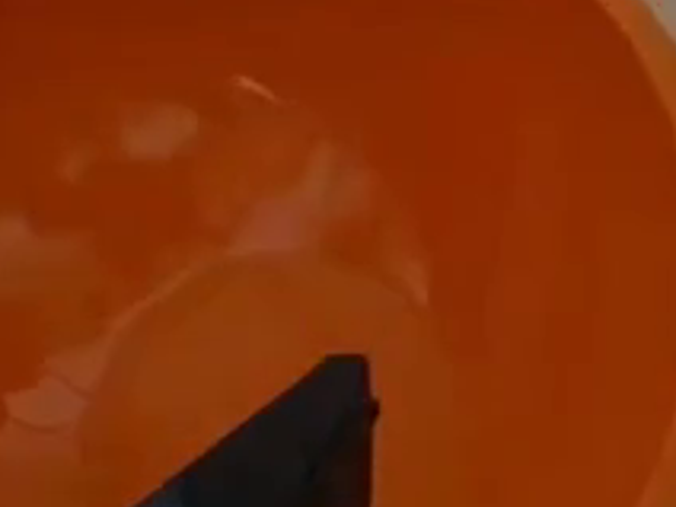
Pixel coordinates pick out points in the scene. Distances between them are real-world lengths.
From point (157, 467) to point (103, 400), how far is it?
26mm

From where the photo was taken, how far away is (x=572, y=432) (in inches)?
8.31

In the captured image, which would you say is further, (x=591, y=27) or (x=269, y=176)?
(x=269, y=176)

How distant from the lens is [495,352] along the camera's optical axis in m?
0.250

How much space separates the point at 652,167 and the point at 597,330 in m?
0.038

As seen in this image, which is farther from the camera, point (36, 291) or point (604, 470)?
point (36, 291)

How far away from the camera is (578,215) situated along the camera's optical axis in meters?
0.223

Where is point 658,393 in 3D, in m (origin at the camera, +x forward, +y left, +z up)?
(0.177, -0.056, -0.025)

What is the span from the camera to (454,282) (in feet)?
0.866

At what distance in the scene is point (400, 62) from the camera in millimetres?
258

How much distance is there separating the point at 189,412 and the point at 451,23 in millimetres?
120

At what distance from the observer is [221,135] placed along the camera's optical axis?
0.285 m

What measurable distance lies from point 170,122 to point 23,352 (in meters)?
0.072

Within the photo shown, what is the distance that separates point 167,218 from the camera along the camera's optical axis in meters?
0.292

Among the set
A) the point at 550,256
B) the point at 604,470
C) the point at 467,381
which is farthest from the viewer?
the point at 467,381

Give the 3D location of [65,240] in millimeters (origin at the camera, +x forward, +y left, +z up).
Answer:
(287, 72, 4)

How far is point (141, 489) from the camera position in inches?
10.58

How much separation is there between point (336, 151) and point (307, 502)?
21.0cm

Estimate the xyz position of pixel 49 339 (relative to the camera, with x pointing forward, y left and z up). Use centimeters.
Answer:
(28.6, 7.6, -2.3)

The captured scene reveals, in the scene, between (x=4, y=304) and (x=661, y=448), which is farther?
(x=4, y=304)

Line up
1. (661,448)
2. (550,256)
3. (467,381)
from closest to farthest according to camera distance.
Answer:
(661,448)
(550,256)
(467,381)

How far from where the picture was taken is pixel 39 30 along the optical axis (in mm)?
270

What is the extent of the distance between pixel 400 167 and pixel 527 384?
69 millimetres
